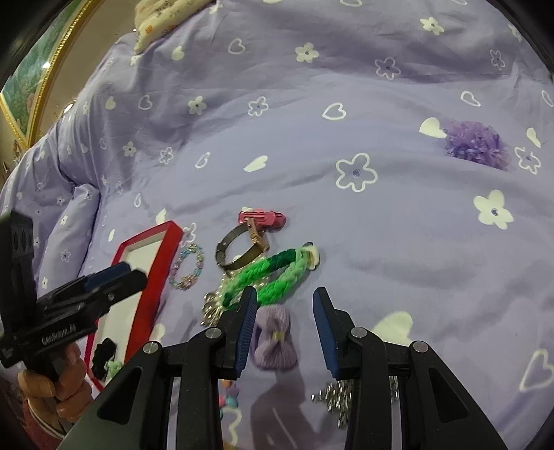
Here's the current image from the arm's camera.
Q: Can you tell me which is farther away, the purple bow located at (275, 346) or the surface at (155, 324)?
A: The surface at (155, 324).
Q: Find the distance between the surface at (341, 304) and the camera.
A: 14.5 centimeters from the camera.
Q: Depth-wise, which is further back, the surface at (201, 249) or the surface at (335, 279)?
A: The surface at (201, 249) sits farther back.
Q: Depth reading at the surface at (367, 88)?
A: Looks like 25.7 centimeters.
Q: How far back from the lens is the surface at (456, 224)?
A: About 12.9 centimeters.
